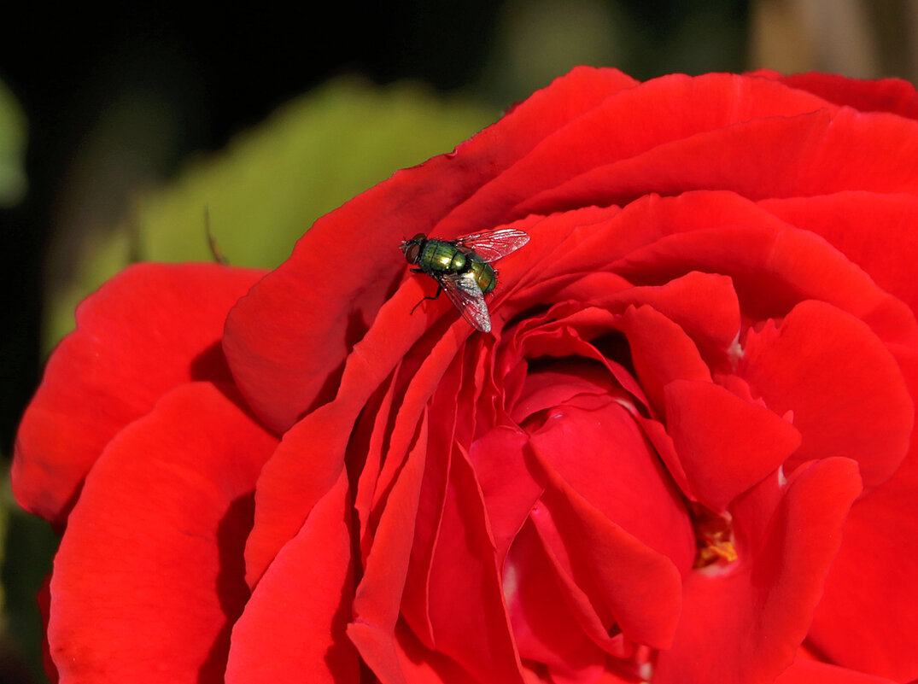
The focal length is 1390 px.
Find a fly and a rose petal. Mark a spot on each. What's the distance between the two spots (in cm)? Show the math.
Fly: at (464, 267), depth: about 13.2 cm
Rose petal: at (392, 212), depth: about 12.0 cm
Gap in the image plane: about 0.7 cm
Depth gap = 13.2 - 12.0 = 1.2 cm
Total distance = sqrt(gap in the image plane^2 + depth gap^2) = sqrt(0.7^2 + 1.2^2) = 1.4 cm
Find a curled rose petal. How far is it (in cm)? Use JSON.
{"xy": [160, 546], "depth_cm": 12.4}
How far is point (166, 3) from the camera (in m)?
0.18
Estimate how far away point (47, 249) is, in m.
0.17
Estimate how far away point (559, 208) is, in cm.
12.8
